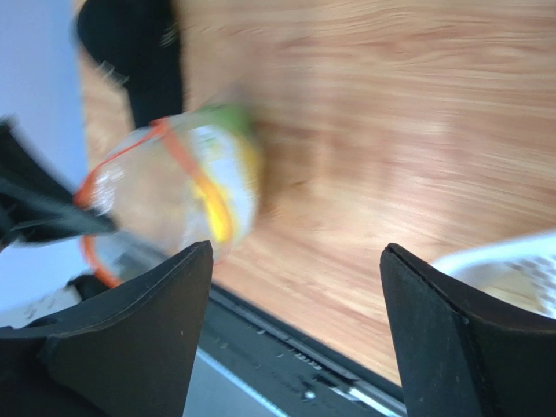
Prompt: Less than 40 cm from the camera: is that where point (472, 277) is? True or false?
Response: true

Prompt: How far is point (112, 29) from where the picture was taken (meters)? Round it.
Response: about 0.52 m

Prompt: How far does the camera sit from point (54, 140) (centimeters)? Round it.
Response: about 81 cm

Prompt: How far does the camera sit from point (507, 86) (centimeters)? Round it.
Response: about 30 cm

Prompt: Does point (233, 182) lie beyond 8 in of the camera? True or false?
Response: true

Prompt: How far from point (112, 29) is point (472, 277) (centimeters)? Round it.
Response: about 54 cm

